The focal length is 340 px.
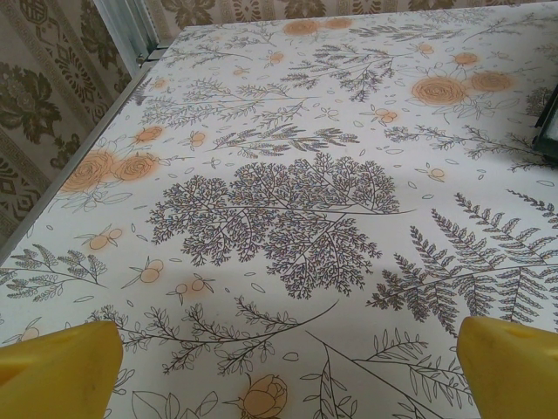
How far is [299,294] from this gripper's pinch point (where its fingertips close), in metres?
0.080

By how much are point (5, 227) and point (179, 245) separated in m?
0.200

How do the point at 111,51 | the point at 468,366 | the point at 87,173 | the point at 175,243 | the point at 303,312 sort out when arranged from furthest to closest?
1. the point at 111,51
2. the point at 87,173
3. the point at 175,243
4. the point at 303,312
5. the point at 468,366

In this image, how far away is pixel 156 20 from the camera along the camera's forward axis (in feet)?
1.416

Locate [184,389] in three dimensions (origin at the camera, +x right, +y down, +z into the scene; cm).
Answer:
(-4.4, 8.0, 15.0)

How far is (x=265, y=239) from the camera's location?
197 millimetres

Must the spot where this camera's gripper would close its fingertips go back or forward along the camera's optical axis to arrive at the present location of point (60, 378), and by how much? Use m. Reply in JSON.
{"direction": "back", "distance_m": 0.023}

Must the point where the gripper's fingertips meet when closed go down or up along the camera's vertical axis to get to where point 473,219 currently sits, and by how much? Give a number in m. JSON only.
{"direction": "up", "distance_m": 0.029}

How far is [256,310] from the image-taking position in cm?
17.0

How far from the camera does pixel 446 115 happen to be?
0.247 m

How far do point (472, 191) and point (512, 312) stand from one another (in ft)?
0.244

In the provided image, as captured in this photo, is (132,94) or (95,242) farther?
(132,94)

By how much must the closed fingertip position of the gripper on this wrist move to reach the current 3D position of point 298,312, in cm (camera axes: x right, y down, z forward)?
(0.6, 1.6, 7.3)

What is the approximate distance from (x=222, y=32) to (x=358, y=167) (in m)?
0.271

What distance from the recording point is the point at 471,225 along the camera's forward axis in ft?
0.607

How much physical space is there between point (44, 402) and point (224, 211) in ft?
0.503

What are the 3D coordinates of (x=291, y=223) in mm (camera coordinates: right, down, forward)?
(6, 8, 202)

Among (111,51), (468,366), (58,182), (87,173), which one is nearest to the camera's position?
(468,366)

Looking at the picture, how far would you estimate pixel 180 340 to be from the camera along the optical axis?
16.5 cm

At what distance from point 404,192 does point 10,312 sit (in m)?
0.236

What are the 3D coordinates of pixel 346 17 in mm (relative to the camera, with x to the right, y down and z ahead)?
(72, -214, 375)

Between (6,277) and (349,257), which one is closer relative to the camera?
(349,257)

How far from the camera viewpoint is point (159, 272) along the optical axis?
192 millimetres

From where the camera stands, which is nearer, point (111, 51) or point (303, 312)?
point (303, 312)

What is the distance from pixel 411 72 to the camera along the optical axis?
0.289 meters

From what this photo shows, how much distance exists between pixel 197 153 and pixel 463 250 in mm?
188

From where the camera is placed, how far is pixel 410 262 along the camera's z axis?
17.6 cm
